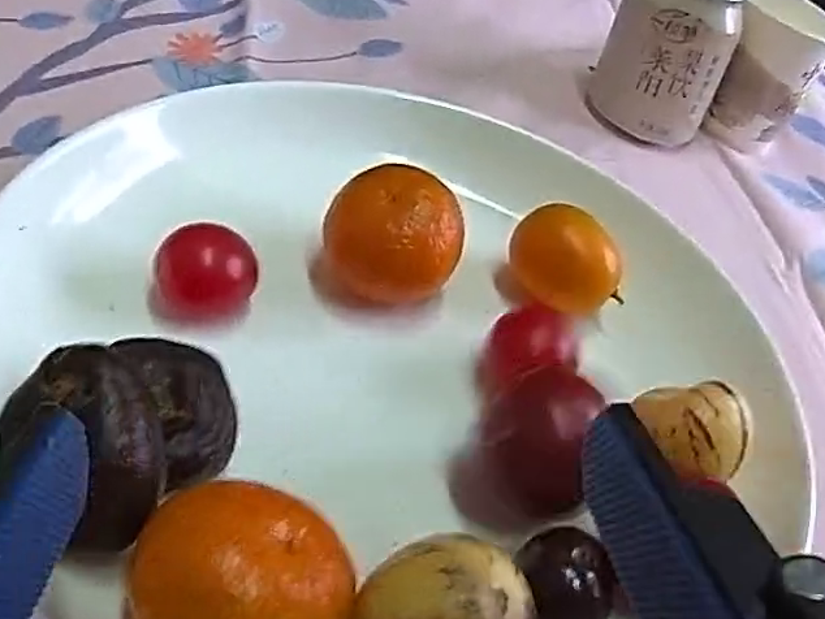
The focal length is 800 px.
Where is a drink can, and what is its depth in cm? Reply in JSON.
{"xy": [673, 34], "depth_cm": 35.9}
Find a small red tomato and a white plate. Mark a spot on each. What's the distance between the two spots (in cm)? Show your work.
Small red tomato: pixel (203, 263), depth ≈ 23.1 cm
White plate: pixel (355, 410), depth ≈ 23.0 cm
Gap in the image plane ≈ 6.2 cm
Depth gap = 23.1 - 23.0 = 0.1 cm
Straight-line distance = √(gap in the image plane² + depth gap²) = √(6.2² + 0.1²) = 6.2 cm
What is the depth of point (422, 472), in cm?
21.7
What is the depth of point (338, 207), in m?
0.25
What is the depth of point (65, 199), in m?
0.24
